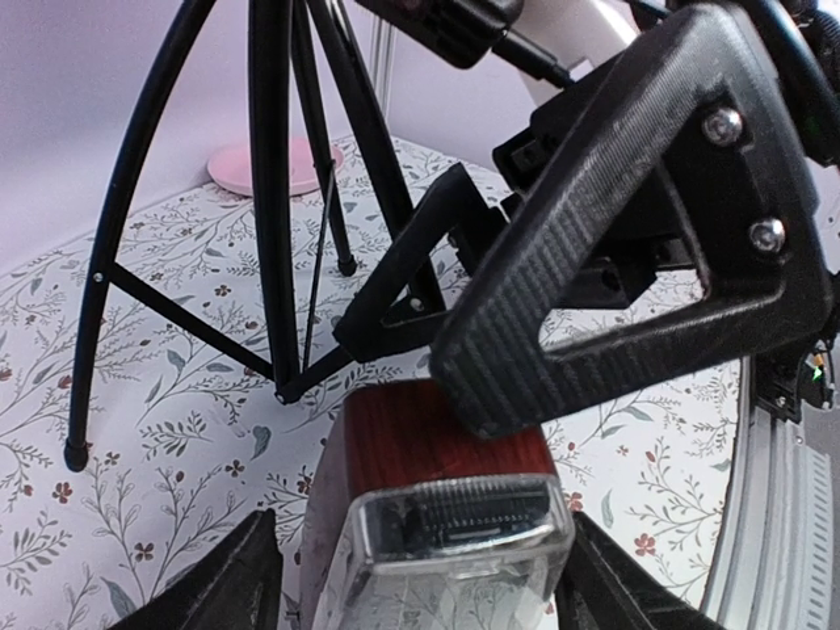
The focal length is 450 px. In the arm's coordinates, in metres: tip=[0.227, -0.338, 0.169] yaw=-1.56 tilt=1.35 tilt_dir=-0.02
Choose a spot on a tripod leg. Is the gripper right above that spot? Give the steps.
Tripod leg: at (185, 33)
Spot straight below the gripper: (417, 535)
Error right in the image ≈ -0.107 m
Error up in the image ≈ 0.136 m
Image right, in the arm's axes = (cos(yaw), sin(yaw)) = (cos(-1.56), sin(-1.56)) = (0.011, -1.000)
Image up, in the arm's axes = (-sin(yaw), cos(yaw)) = (1.000, 0.011)
Move = error right × image right + error up × image up = -0.107 × (0.011, -1.000) + 0.136 × (1.000, 0.011) = (0.135, 0.108) m
Target = tip + move = (0.227, -0.338) + (0.135, 0.108) = (0.362, -0.230) m
Distance to move = √(0.135² + 0.108²) = 0.173 m
Lined up (within 0.02 m)? 0.173 ≥ 0.02, so no
